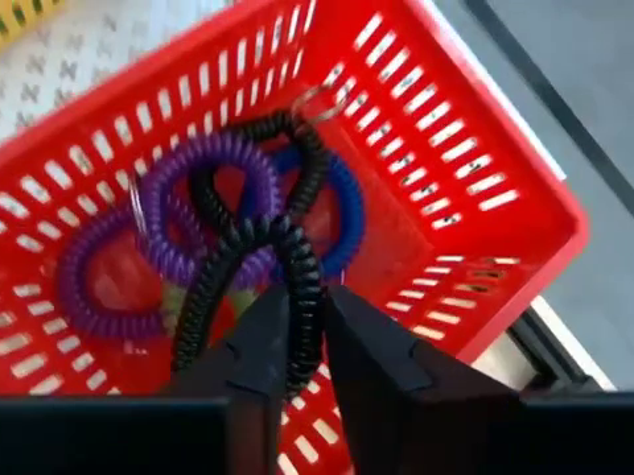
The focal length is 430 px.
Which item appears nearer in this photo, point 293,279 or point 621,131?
point 293,279

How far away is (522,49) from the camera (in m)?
1.474

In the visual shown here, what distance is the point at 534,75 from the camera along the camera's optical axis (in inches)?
57.99

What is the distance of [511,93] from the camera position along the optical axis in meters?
1.438

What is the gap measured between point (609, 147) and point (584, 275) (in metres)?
0.448

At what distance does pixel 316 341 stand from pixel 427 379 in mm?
47

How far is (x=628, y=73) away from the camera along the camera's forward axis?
1584mm

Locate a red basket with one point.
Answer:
(488,172)

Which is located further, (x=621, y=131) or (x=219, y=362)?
(x=621, y=131)

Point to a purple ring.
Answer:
[118,251]

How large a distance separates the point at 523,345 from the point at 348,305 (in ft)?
1.091

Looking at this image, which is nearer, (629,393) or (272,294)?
(629,393)

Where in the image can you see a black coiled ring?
[248, 238]

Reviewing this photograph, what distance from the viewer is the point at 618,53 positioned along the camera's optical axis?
1.586 meters

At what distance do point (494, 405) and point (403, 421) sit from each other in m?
0.023

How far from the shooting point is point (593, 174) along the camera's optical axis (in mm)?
1480

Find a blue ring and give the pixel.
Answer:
(345, 198)

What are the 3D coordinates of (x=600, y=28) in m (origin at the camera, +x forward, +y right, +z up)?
(1.581, 0.970, 0.722)

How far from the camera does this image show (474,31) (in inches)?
56.49

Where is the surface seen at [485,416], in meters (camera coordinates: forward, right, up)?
(0.043, 0.016, -0.017)

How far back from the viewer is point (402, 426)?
2.44 inches
